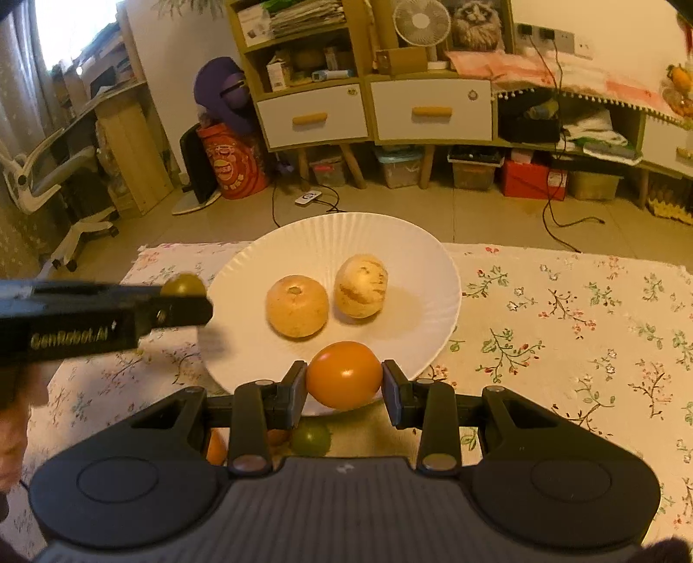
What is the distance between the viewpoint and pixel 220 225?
1155 mm

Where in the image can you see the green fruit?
[184,285]

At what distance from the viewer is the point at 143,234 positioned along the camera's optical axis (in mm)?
1300

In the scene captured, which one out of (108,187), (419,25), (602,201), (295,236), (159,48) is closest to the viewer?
(295,236)

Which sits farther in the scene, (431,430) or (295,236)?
(295,236)

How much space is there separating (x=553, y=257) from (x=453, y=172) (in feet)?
2.71

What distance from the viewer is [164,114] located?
1.32m

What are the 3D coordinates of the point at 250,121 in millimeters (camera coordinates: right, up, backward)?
(-358, 668, -1078)

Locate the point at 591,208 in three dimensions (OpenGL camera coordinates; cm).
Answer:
(84.7, 29.4, -83.0)

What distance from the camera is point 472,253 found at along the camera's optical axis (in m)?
0.30

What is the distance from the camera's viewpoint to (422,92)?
79.1 cm

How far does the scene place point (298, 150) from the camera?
3.490ft

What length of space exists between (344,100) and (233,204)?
2.144 ft

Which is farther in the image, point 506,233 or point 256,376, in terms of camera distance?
point 506,233

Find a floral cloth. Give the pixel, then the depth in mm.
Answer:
(563,325), 219 mm

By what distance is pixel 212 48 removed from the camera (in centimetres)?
102.6

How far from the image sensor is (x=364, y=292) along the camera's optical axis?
0.23 meters

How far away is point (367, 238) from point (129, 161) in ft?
5.50

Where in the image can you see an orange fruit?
[344, 375]

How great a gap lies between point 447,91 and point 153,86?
1.45m
